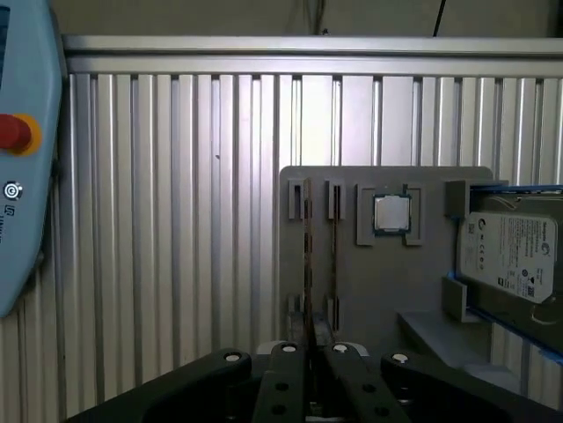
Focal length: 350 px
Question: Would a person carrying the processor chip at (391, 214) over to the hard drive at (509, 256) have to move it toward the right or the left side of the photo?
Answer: right

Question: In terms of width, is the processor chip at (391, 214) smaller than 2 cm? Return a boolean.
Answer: false

